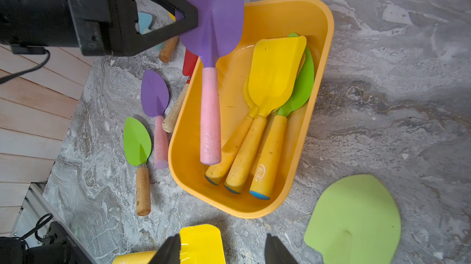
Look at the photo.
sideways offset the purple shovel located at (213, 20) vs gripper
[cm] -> left: 1.3 cm
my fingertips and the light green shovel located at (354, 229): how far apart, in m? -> 0.176 m
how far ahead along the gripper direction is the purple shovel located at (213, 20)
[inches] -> 6.3 in
